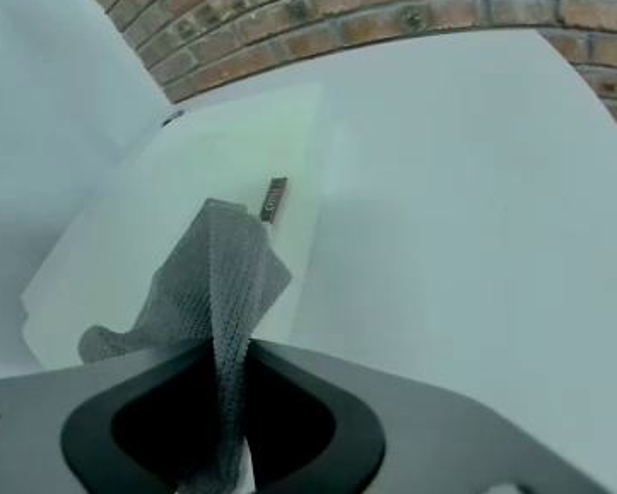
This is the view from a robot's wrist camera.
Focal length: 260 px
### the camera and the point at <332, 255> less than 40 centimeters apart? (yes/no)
yes

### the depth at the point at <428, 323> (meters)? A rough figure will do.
0.17 meters

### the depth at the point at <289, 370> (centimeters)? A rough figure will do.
8 centimeters

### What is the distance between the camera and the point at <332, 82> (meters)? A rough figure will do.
0.34 meters

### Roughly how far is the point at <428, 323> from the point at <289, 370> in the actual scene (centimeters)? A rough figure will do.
12 centimeters

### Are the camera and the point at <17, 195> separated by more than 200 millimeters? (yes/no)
yes

